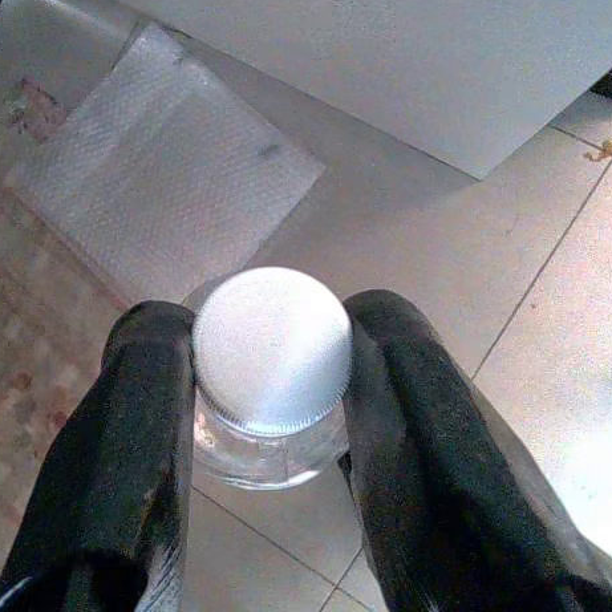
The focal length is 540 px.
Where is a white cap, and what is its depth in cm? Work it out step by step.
Position in the image: (271, 329)
Edge pixels: (272, 267), (272, 436)
Size in pixels = 436 - 267 = 169 px
Physical size ≈ 2.8 cm
Depth = focal length * physical size / size in pixels = 540 * 2.8 / 169 = 8.9 cm
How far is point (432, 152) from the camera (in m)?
0.60
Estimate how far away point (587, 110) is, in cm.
59.0
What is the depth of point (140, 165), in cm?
68.4
